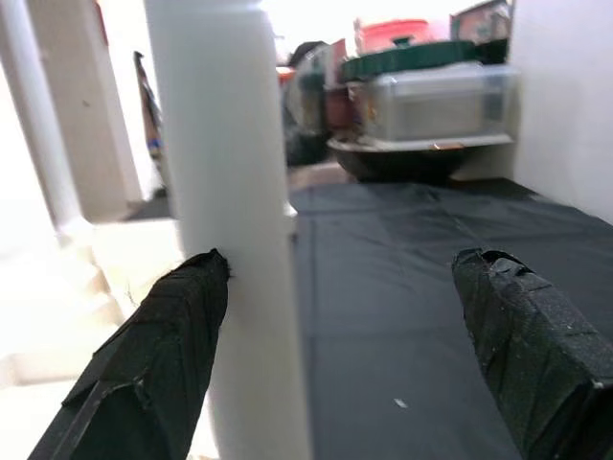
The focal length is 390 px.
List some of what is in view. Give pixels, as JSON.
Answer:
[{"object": "clear plastic box", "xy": [430, 101]}]

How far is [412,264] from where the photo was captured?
462mm

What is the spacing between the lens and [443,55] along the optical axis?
0.83 m

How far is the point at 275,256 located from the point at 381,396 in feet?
0.66

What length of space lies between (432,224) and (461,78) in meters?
0.40

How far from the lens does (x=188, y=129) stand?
3.77 inches

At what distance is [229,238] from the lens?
10.1cm

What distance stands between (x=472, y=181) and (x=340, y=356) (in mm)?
686

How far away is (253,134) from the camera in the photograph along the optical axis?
0.322 ft

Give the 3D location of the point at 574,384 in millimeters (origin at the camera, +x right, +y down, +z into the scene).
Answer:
(42, 25, 60)

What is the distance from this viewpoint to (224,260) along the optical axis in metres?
0.10

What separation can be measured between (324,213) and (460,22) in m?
0.69

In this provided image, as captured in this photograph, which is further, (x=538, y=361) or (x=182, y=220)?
(x=182, y=220)

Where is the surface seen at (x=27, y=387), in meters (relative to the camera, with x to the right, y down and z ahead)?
(-0.190, 0.110, 0.260)

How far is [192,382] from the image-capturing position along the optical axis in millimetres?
74

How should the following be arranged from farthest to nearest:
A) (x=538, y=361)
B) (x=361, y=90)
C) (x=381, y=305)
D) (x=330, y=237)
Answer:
(x=361, y=90)
(x=330, y=237)
(x=381, y=305)
(x=538, y=361)

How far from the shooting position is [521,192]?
769 mm

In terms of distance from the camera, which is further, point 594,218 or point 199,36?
point 594,218
